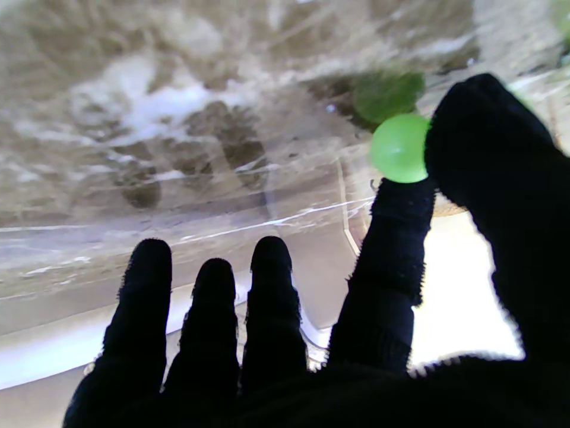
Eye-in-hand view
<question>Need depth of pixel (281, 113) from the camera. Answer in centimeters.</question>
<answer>It's about 8.1 centimeters away.</answer>
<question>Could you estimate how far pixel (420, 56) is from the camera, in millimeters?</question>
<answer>I'd estimate 72 millimeters.</answer>
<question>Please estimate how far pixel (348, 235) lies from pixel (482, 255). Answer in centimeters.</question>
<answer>Best guess: 21.2 centimeters.</answer>
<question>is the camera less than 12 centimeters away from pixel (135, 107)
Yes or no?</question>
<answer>yes</answer>
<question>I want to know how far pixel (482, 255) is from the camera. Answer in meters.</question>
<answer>0.476 meters or so.</answer>
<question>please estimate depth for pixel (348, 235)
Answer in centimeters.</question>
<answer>Close to 40.7 centimeters.</answer>
